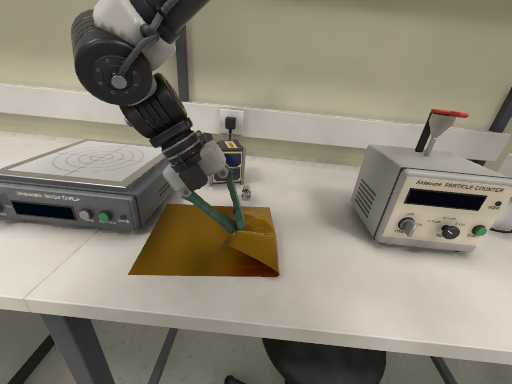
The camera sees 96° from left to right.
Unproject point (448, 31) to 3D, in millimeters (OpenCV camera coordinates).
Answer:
(597, -497, 713)

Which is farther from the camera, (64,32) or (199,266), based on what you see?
(64,32)

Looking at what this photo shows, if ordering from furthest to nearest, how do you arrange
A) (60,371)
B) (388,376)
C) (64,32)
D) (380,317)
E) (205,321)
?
(388,376) > (60,371) > (64,32) > (380,317) > (205,321)

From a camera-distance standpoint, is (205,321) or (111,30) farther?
(205,321)

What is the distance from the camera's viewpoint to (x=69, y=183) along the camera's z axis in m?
0.42

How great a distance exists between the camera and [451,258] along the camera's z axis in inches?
18.19

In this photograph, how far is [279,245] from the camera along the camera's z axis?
45.2 cm

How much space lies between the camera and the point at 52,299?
313 mm

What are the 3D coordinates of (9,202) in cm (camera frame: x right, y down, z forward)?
(-45.2, 1.9, 42.2)

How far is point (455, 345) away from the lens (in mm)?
304

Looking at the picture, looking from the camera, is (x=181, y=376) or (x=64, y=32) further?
(x=181, y=376)

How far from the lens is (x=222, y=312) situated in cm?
31.7

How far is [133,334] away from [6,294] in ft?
3.24

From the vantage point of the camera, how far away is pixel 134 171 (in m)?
0.48

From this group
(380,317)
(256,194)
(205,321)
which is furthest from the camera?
(256,194)

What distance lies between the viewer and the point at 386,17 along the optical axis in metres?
0.71

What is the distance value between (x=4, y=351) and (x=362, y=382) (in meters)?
1.15

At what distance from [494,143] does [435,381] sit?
1045 millimetres

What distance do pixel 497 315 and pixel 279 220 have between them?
382 millimetres

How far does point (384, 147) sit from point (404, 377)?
1129mm

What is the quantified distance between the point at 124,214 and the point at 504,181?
0.67 m

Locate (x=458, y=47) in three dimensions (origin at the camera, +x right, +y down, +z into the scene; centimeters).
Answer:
(64.2, -45.8, 73.0)

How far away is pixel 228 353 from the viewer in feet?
3.48
